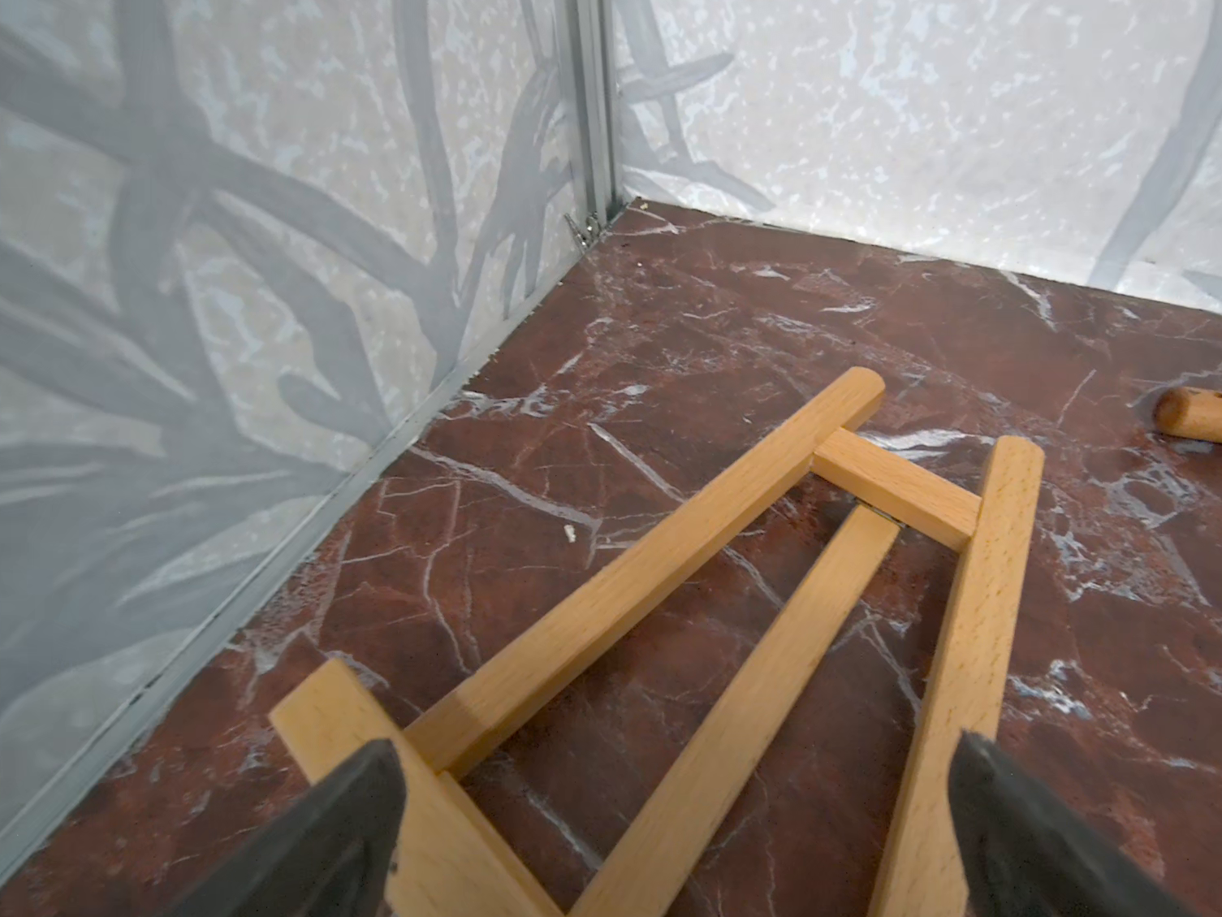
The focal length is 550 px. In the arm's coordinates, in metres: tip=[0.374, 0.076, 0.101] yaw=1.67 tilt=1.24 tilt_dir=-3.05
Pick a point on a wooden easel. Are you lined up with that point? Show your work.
Wooden easel: at (462, 893)
Spot straight below the gripper: (671, 858)
Error right in the image ~ -0.046 m
Error up in the image ~ -0.010 m
Image right, in the arm's axes = (cos(yaw), sin(yaw)) = (cos(1.67), sin(1.67)) = (-0.099, 0.995)
Image up, in the arm's axes = (-sin(yaw), cos(yaw)) = (-0.995, -0.099)
Move = error right * image right + error up * image up = -0.046 * (-0.099, 0.995) + (-0.010) * (-0.995, -0.099) = (0.015, -0.045) m
Target = tip + move = (0.374, 0.076) + (0.015, -0.045) = (0.389, 0.031) m
Length of the move = sqrt(0.015**2 + (-0.045)**2) = 0.047 m
Lined up (within 0.02 m)? 0.047 >= 0.02, so no
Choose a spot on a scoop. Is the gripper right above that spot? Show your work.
Scoop: at (1209, 415)
Spot straight below the gripper: (671, 858)
Error right in the image ~ 0.259 m
Error up in the image ~ 0.164 m
Image right, in the arm's axes = (cos(yaw), sin(yaw)) = (cos(1.67), sin(1.67)) = (-0.099, 0.995)
Image up, in the arm's axes = (-sin(yaw), cos(yaw)) = (-0.995, -0.099)
Move = error right * image right + error up * image up = 0.259 * (-0.099, 0.995) + 0.164 * (-0.995, -0.099) = (-0.189, 0.241) m
Target = tip + move = (0.374, 0.076) + (-0.189, 0.241) = (0.185, 0.317) m
Length of the move = sqrt((-0.189)**2 + 0.241**2) = 0.306 m
Lined up (within 0.02 m)? 0.306 >= 0.02, so no
